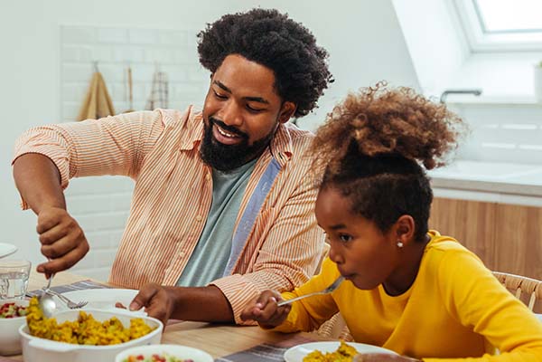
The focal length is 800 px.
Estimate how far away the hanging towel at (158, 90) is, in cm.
348.6
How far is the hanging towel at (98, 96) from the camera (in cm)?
324.8
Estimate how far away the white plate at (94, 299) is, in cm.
164.9
